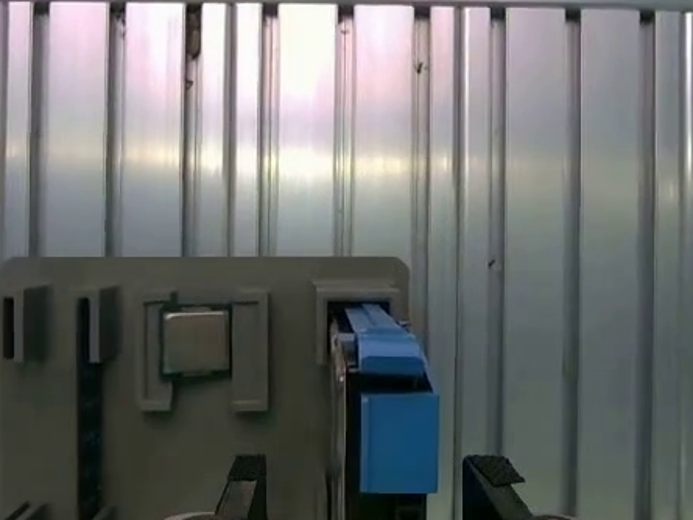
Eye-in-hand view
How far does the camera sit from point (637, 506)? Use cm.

33.2 centimetres.

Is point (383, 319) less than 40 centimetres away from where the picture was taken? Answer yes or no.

Yes.

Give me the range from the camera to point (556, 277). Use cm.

32.7 centimetres.

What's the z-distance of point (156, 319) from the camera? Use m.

0.300 metres.

